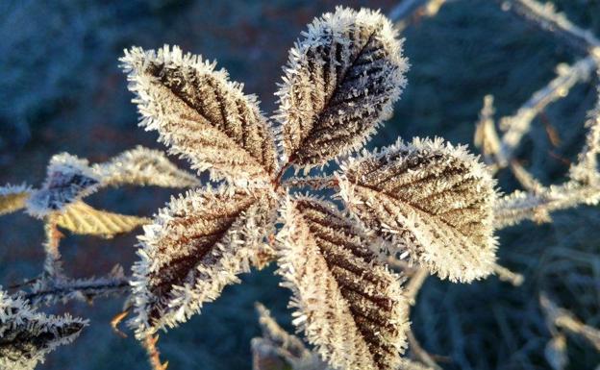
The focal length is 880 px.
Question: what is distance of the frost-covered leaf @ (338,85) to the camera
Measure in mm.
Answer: Roughly 206 mm.

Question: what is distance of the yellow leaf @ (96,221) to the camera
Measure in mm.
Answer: Roughly 252 mm.

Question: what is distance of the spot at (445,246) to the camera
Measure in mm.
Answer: Roughly 196 mm.

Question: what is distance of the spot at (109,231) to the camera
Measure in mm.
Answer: Roughly 253 mm.

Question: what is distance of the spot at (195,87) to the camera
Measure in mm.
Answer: Roughly 197 mm.

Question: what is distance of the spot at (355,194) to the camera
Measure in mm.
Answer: Roughly 203 mm.

